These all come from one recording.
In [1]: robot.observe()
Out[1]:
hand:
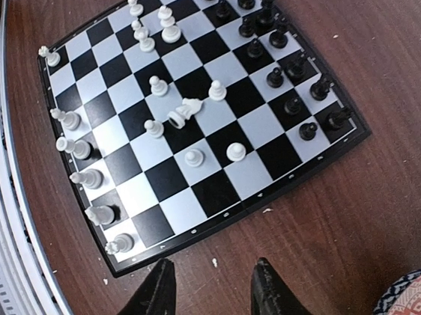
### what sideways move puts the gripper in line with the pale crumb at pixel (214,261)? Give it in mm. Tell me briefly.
Close to 4 mm right.

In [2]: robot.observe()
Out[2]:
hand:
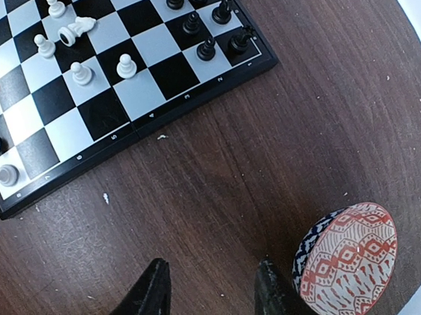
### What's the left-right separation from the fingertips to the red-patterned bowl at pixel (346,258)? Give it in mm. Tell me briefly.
Close to 142 mm right.

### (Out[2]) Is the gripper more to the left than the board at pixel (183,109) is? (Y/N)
N

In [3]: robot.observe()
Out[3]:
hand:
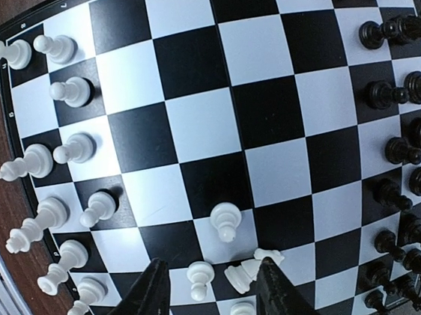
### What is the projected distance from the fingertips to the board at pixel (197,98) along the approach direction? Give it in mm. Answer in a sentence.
I'd say 55 mm.

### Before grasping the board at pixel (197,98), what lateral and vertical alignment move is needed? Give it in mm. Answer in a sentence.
You'd go 7 mm left and 54 mm up.

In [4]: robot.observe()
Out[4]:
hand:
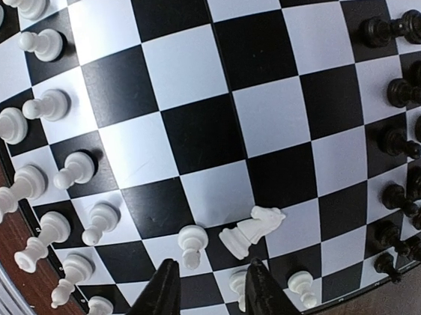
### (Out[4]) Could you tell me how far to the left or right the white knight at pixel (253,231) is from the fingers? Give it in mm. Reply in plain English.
20 mm right to line up with the white knight at pixel (253,231).

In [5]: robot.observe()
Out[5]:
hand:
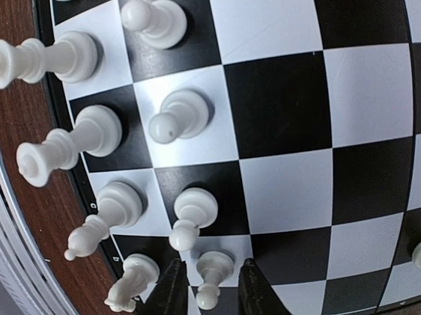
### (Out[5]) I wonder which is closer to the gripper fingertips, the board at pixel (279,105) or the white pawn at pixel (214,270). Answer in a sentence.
It's the white pawn.

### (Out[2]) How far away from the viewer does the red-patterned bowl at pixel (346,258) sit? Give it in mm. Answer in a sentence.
The camera is 214 mm from the red-patterned bowl at pixel (346,258).

